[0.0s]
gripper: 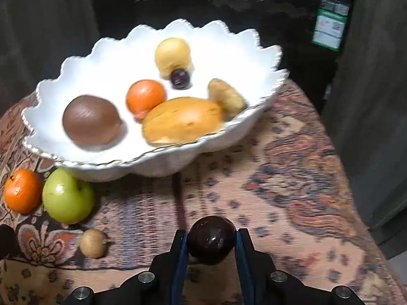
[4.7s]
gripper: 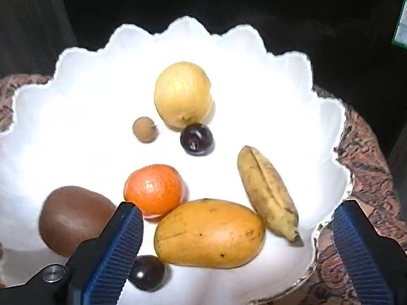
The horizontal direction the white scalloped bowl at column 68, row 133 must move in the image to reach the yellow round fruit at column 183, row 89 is right.
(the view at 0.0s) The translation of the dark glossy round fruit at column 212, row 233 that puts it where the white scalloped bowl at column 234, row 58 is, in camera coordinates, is 3.0 cm to the right, 18.3 cm up and 13.9 cm forward.
